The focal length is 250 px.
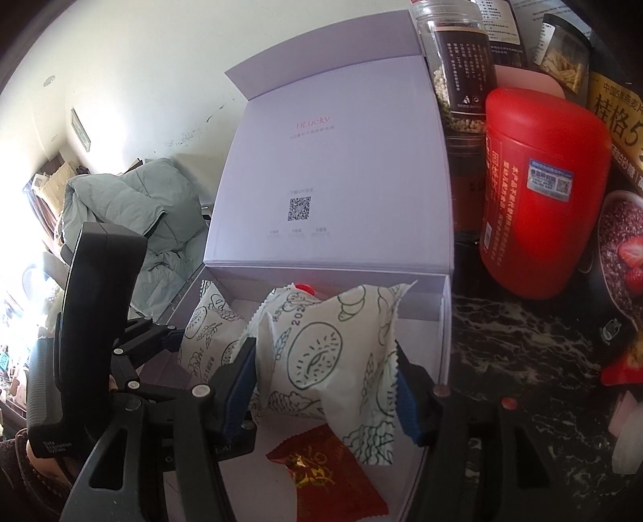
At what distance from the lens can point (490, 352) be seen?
14.6 centimetres

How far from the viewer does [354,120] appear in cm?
17.7

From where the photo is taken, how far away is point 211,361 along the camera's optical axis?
0.157 metres

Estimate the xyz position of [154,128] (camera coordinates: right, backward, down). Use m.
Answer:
(-0.571, -0.597, -0.521)

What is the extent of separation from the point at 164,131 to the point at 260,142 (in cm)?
67.2

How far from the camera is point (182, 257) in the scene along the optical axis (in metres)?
0.756

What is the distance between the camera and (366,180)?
165 mm

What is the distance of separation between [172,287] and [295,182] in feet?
2.131

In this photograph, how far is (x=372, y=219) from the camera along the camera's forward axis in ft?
0.526

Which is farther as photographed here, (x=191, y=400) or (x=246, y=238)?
(x=246, y=238)

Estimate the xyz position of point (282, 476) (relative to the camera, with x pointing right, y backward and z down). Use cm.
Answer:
(-2.6, -13.2, 14.1)

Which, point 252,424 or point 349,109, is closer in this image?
point 252,424

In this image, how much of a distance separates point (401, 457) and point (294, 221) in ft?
0.615

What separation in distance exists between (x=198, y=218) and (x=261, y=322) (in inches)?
31.94

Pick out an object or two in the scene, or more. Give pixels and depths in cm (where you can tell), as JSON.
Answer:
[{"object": "dark marbled worktop", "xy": [515, 333], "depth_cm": 14.5}, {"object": "red cylindrical canister", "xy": [543, 201]}]

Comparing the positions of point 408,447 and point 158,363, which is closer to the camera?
point 408,447

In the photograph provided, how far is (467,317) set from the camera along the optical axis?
0.563ft

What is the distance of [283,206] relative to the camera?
0.642 feet
